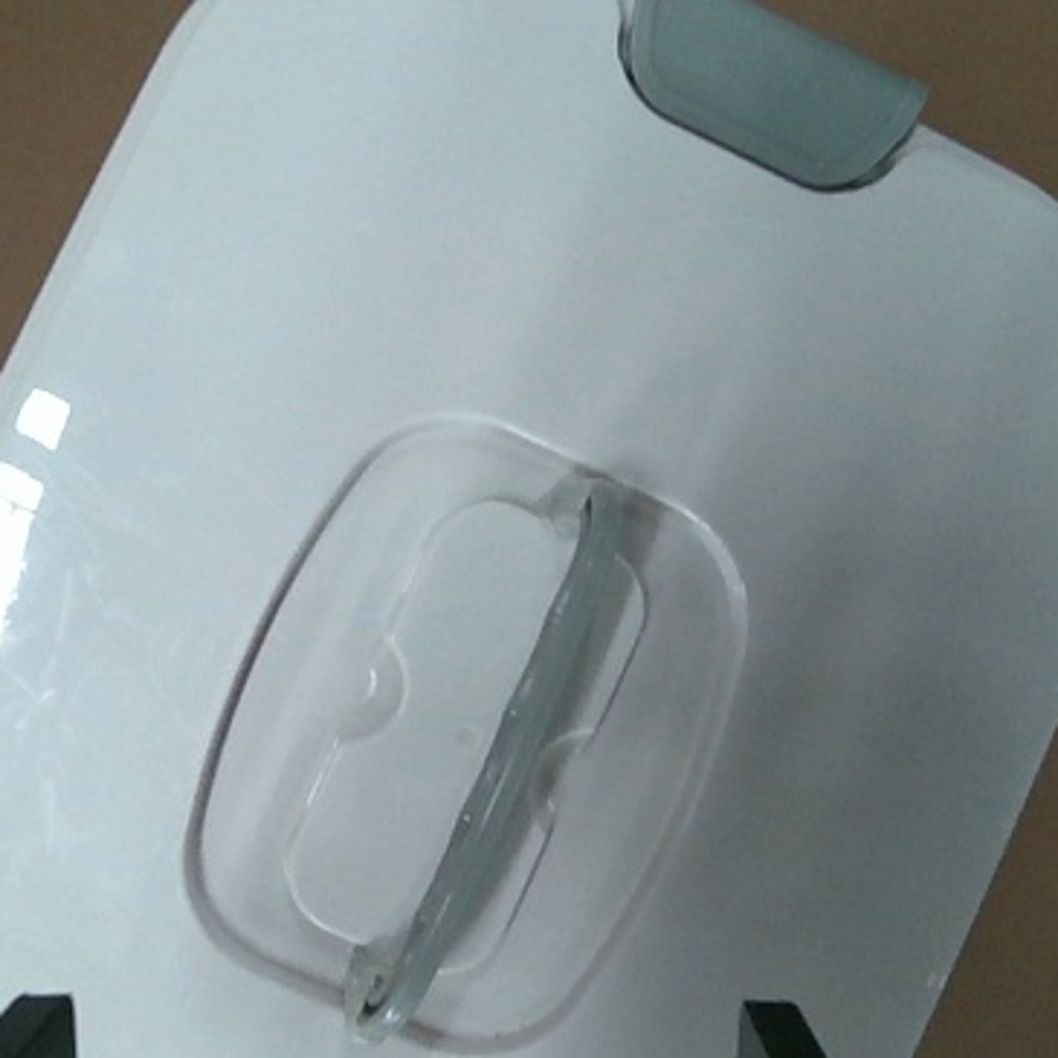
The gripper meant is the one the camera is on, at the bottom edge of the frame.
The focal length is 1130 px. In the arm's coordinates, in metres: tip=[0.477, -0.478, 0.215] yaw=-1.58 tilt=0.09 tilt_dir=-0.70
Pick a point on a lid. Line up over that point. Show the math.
Lid: at (520, 529)
Spot straight below the gripper: (414, 896)
Gap right in the picture ≈ 0.023 m
Gap up in the picture ≈ 0.075 m
Picture right, in the arm's axes = (cos(yaw), sin(yaw)) = (cos(-1.58), sin(-1.58)) = (-0.009, -1.000)
Picture up, in the arm's axes = (-sin(yaw), cos(yaw)) = (1.000, -0.009)
Move = gap right * picture right + gap up * picture up = 0.023 * (-0.009, -1.000) + 0.075 * (1.000, -0.009) = (0.075, -0.024) m
Goal = tip + move = (0.477, -0.478) + (0.075, -0.024) = (0.552, -0.502) m
Length of the move = sqrt(0.075^2 + (-0.024)^2) = 0.079 m
Lined up already (within 0.02 m)? 0.079 >= 0.02, so no
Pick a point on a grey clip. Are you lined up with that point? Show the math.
Grey clip: at (720, 65)
Spot straight below the gripper: (414, 896)
Gap right in the picture ≈ 0.066 m
Gap up in the picture ≈ 0.170 m
Picture right, in the arm's axes = (cos(yaw), sin(yaw)) = (cos(-1.58), sin(-1.58)) = (-0.009, -1.000)
Picture up, in the arm's axes = (-sin(yaw), cos(yaw)) = (1.000, -0.009)
Move = gap right * picture right + gap up * picture up = 0.066 * (-0.009, -1.000) + 0.170 * (1.000, -0.009) = (0.169, -0.068) m
Goal = tip + move = (0.477, -0.478) + (0.169, -0.068) = (0.646, -0.546) m
Length of the move = sqrt(0.169^2 + (-0.068)^2) = 0.182 m
Lined up (within 0.02 m)? 0.182 >= 0.02, so no
